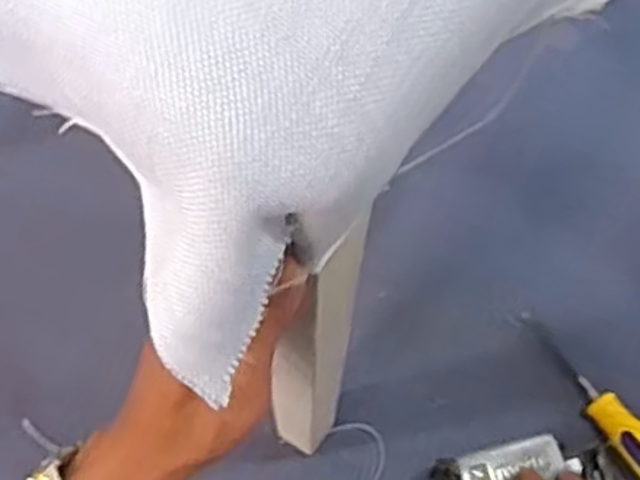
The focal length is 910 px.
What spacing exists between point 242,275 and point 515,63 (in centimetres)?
55.4

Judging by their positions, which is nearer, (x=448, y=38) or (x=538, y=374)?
(x=448, y=38)

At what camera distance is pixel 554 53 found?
0.806 m

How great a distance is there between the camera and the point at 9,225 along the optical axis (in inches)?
33.32

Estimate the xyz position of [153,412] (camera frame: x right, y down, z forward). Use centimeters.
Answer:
(-7.0, 7.3, 38.9)

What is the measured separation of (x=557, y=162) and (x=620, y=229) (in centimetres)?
7.9

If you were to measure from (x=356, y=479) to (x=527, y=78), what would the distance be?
1.237 ft

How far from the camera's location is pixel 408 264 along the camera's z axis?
2.502ft

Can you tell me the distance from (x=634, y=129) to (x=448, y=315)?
24.0 cm

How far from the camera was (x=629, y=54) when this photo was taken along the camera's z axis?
0.806 metres

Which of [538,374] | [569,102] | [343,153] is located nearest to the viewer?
[343,153]

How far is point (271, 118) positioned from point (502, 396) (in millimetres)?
479

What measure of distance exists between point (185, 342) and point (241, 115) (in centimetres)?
8.7

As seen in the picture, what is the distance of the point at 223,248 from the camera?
1.010 feet

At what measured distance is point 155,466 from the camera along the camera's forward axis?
0.390 metres

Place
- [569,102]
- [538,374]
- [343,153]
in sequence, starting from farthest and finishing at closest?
[569,102] → [538,374] → [343,153]

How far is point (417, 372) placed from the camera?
0.730 metres

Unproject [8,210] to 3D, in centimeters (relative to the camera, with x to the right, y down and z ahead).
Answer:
(-28.2, -2.6, 84.3)

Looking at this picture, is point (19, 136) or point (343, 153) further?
point (19, 136)

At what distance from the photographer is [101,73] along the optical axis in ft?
1.004

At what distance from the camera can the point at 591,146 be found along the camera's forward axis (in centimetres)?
79.3

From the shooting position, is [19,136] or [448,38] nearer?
[448,38]

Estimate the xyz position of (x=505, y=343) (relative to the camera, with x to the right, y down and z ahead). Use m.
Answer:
(0.151, 0.085, 0.735)
